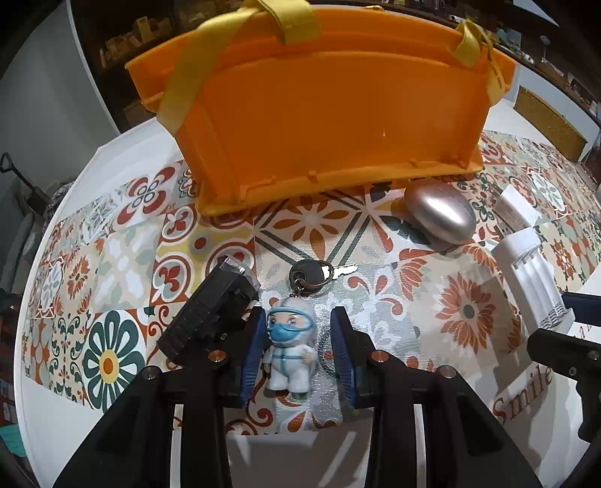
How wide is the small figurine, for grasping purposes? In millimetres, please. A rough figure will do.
About 22 mm.
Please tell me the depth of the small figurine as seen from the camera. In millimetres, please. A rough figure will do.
About 106 mm.
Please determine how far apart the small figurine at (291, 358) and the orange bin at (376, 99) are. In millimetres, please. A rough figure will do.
About 164 mm.
